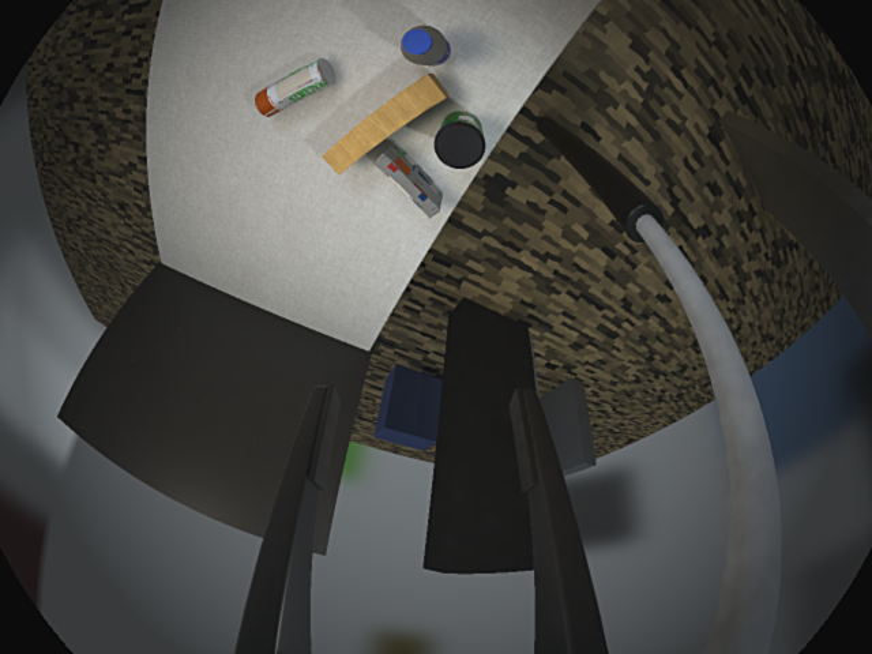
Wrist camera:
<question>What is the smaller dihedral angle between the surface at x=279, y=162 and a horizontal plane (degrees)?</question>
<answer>0°</answer>
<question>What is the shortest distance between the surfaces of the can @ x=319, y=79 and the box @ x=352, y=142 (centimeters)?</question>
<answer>8.3 centimeters</answer>
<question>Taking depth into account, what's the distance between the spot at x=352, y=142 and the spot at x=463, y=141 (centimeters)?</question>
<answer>17.2 centimeters</answer>
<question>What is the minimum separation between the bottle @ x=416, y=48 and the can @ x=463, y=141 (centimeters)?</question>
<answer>8.2 centimeters</answer>
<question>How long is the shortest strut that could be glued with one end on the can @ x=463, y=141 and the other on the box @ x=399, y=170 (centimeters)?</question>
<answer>6.4 centimeters</answer>
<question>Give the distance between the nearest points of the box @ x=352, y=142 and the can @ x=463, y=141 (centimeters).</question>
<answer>2.7 centimeters</answer>
